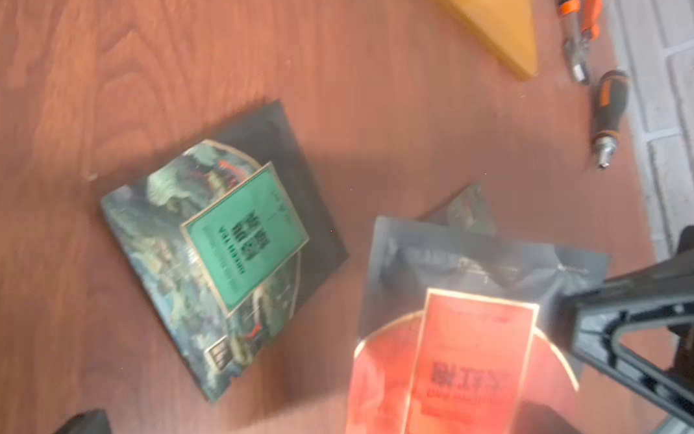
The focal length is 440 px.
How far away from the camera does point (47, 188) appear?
131mm

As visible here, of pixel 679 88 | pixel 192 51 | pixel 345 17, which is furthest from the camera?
pixel 679 88

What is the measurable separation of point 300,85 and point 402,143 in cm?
7.8

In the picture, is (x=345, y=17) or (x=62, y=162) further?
(x=345, y=17)

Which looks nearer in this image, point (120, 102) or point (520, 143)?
point (120, 102)

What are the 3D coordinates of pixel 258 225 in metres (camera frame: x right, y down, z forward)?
(-0.037, 0.003, 0.179)

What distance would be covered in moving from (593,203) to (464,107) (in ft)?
0.792

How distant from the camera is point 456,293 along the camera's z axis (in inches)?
5.43

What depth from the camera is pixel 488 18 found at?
351mm

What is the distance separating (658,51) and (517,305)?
2.562 ft

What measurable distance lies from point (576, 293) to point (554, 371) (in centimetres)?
2.5

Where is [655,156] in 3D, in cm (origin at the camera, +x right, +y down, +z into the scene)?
(48.3, -9.3, 72.1)

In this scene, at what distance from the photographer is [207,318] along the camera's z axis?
0.526 ft

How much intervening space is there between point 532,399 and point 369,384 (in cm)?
5.2

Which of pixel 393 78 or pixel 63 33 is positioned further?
pixel 393 78

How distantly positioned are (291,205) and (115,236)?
0.242 feet

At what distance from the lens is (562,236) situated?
15.88 inches

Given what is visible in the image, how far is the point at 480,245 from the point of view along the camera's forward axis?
0.139 meters

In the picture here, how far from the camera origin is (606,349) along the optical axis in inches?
6.02

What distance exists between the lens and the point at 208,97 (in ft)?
0.567

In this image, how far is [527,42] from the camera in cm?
40.0

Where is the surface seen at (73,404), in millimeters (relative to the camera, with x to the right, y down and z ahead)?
(-83, 53, 132)

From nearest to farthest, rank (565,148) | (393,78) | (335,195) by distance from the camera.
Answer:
(335,195) < (393,78) < (565,148)
